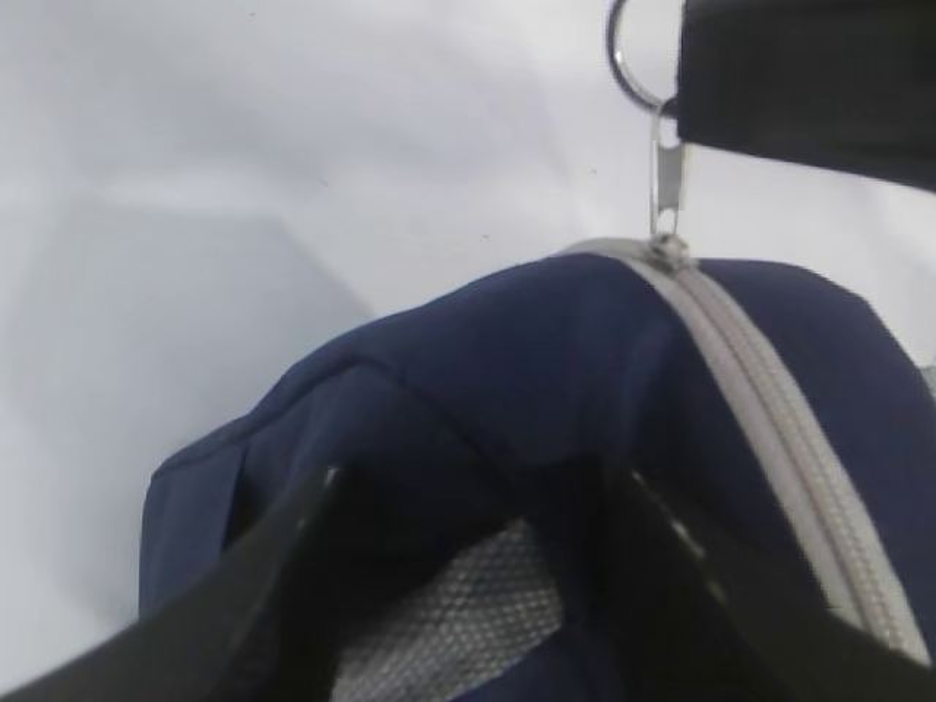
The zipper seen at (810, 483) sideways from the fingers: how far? Approximately 4.6 centimeters to the right.
